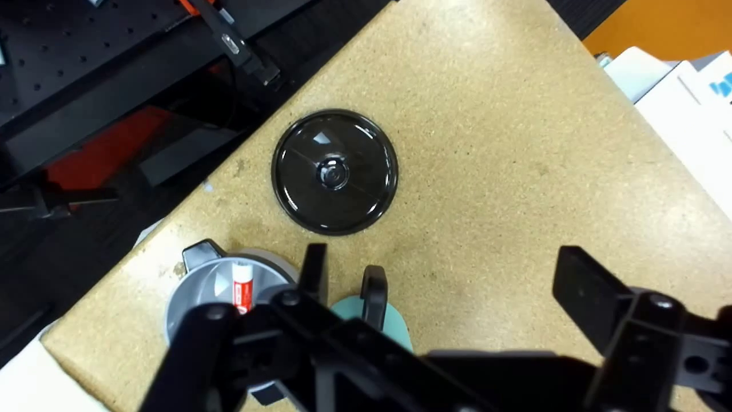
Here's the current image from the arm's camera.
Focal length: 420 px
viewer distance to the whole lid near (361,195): 16.1 in
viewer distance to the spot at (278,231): 16.6 in
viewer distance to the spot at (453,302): 17.0 in
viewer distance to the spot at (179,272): 16.7 in
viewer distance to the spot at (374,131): 15.8 in
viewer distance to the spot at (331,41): 44.6 in
